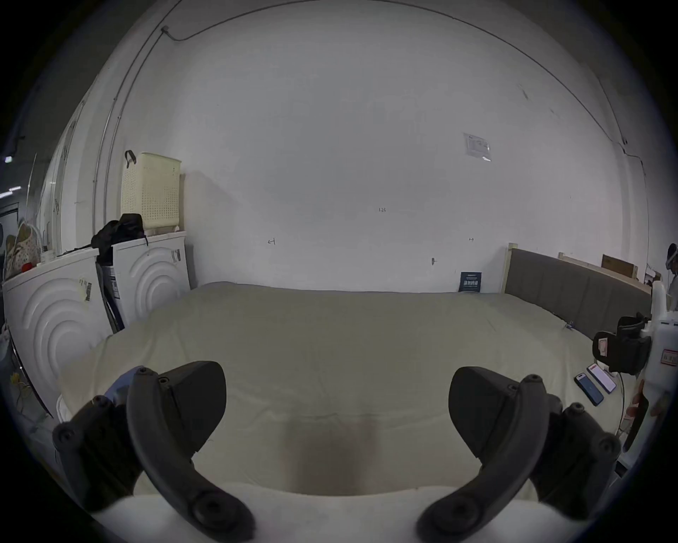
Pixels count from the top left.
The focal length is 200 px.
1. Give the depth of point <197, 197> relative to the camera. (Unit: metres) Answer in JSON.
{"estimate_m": 1.07}
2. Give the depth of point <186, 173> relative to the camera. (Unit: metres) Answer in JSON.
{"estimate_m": 1.03}
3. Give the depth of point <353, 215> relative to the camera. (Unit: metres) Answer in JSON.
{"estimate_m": 1.09}
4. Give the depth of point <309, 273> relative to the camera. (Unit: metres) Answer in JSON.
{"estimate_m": 1.17}
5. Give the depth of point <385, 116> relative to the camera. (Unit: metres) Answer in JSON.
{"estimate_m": 0.93}
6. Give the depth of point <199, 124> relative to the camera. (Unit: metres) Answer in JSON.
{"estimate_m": 0.93}
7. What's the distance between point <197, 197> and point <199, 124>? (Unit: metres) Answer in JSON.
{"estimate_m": 0.57}
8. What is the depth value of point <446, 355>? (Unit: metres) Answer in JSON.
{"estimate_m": 0.52}
